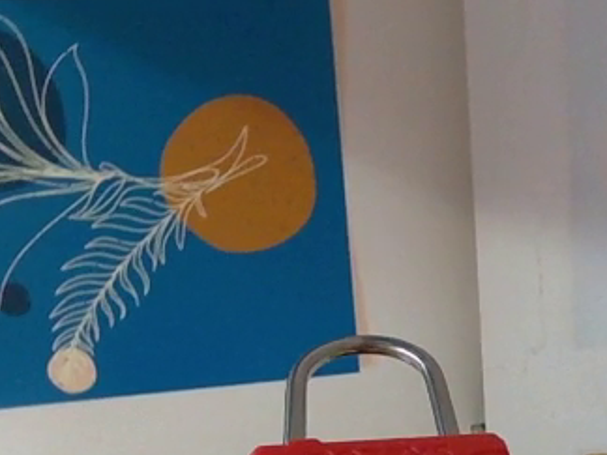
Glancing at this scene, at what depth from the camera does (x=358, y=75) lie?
0.781 meters

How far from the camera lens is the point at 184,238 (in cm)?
79.5

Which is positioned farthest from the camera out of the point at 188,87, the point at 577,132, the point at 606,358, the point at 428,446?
the point at 188,87

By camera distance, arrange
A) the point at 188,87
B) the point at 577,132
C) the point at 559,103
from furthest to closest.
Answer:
the point at 188,87
the point at 559,103
the point at 577,132

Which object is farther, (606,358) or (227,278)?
(227,278)

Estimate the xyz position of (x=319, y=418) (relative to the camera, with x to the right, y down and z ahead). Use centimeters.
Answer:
(1.8, 21.2, 80.3)

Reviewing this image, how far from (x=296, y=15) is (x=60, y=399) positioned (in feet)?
1.550

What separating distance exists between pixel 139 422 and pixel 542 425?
447 mm

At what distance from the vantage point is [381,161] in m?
0.785

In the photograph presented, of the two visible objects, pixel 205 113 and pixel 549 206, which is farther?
pixel 205 113

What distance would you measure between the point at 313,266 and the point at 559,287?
1.093 feet

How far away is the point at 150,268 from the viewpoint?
2.616 ft

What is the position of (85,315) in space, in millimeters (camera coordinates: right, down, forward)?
(-227, 94, 802)

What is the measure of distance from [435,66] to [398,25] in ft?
0.185

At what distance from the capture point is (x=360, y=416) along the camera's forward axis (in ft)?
2.637

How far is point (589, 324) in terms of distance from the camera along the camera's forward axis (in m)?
0.454

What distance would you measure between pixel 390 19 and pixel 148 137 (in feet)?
0.901

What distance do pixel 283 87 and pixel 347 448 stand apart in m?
0.705

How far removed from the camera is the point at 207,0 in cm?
78.0

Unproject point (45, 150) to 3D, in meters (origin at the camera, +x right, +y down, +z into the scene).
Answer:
(-0.255, -0.074, 0.791)

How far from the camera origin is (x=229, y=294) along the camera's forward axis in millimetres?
798

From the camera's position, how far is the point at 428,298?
0.794 m

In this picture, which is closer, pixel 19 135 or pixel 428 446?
pixel 428 446
